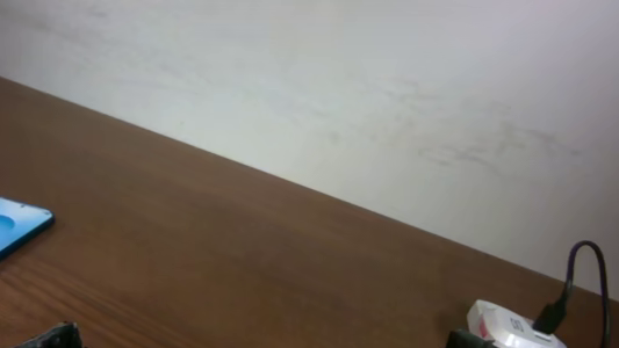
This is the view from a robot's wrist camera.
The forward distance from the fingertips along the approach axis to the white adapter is 191 mm.
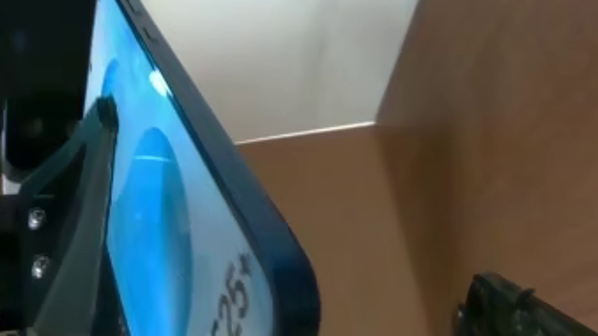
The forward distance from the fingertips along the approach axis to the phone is 8 mm.
